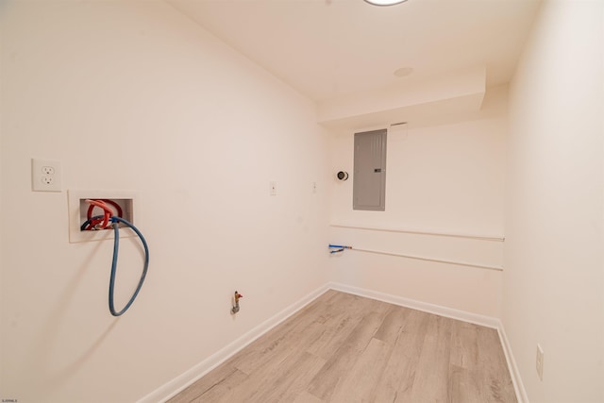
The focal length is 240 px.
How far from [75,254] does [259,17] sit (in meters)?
1.60

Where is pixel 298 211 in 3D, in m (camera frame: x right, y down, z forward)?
(-0.04, 0.11, 2.54)

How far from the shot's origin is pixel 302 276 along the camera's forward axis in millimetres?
2633

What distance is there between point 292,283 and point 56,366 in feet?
5.70

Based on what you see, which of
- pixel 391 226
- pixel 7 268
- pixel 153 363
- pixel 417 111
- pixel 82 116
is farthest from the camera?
pixel 391 226

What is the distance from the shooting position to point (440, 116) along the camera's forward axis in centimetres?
246

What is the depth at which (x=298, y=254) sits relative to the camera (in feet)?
8.39

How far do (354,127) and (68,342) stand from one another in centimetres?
296

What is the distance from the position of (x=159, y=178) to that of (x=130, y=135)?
10.2 inches

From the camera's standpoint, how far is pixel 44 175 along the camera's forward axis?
98 centimetres

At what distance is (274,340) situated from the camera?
78.7 inches

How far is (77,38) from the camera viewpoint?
3.45 feet

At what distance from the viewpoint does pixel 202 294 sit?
160cm

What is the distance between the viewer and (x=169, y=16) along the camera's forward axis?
1.38m

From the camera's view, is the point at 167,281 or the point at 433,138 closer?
the point at 167,281

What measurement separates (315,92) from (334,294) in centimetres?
234

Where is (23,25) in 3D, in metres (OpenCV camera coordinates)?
(-1.08, -0.68, 0.92)

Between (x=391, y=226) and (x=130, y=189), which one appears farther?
(x=391, y=226)

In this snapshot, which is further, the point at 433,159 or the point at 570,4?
the point at 433,159

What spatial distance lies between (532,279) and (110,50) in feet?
8.20

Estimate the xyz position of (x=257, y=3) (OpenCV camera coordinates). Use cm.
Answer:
(-25, -112, 136)

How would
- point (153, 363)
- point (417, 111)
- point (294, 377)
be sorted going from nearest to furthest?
point (153, 363) → point (294, 377) → point (417, 111)

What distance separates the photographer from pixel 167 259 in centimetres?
142
